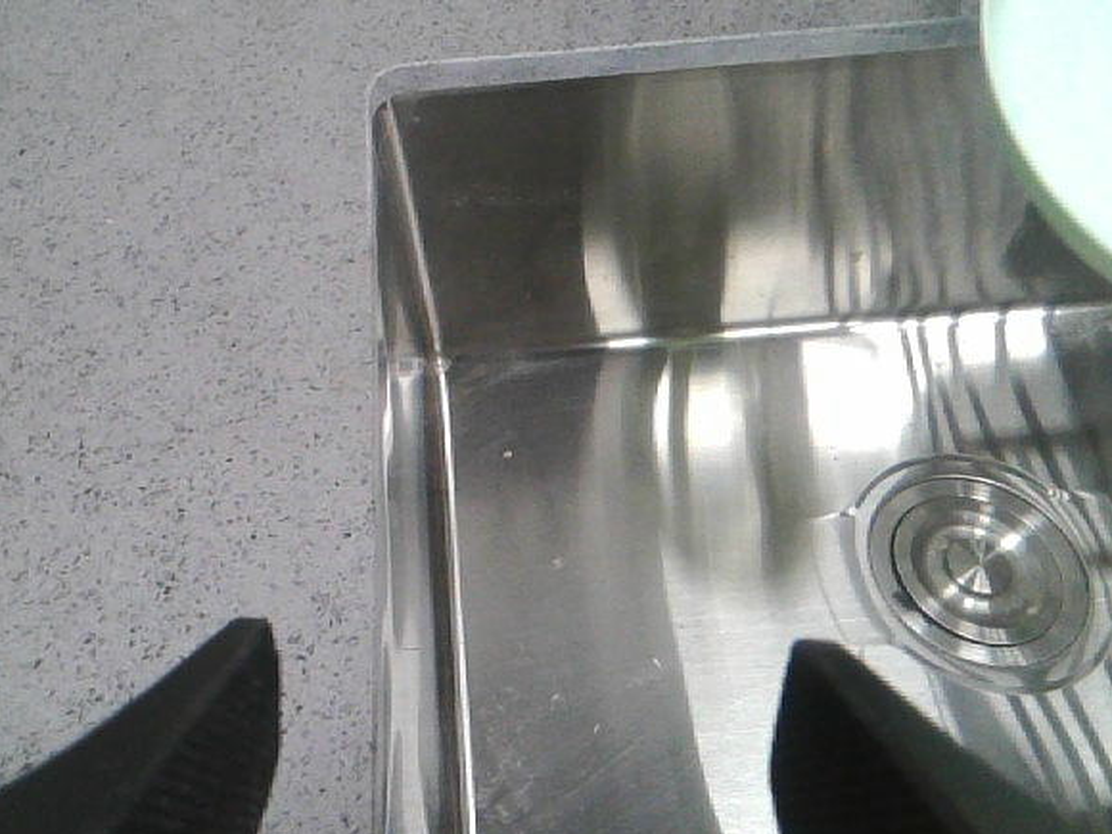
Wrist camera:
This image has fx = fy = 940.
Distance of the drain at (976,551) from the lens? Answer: 50.2 centimetres
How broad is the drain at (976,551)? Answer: 12.2 centimetres
